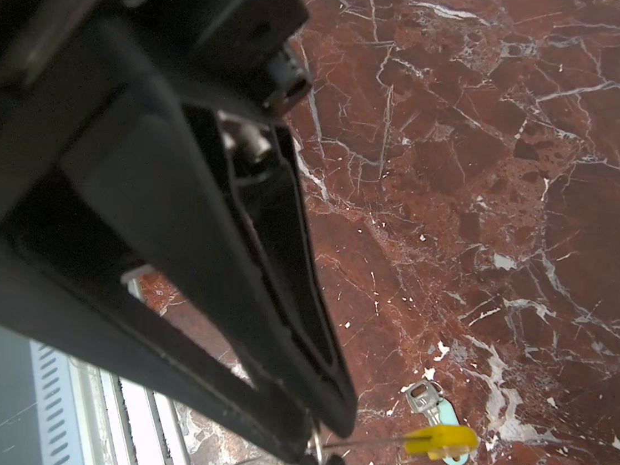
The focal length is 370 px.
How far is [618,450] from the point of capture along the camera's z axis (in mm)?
266

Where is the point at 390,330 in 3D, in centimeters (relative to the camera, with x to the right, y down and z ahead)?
(7.5, 8.6, 34.3)

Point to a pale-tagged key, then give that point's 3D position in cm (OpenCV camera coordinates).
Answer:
(423,399), at (9.6, 13.2, 30.6)

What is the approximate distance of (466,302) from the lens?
0.342 m

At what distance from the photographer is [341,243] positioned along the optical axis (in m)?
0.399

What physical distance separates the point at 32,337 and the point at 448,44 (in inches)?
21.99

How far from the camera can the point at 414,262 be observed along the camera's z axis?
14.62 inches

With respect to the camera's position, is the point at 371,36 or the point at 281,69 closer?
the point at 281,69

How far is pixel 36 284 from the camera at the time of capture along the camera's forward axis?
0.069 metres

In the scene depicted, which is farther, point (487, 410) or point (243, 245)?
point (487, 410)

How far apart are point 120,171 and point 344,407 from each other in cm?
7.0

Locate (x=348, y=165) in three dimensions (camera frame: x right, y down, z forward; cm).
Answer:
(4.6, -7.3, 44.8)

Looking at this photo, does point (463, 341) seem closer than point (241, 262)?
No

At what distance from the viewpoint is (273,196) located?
109mm

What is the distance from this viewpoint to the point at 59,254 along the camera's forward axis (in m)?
0.072

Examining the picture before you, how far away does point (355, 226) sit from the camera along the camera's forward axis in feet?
1.330

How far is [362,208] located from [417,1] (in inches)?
13.65

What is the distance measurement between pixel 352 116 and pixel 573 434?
15.00 inches
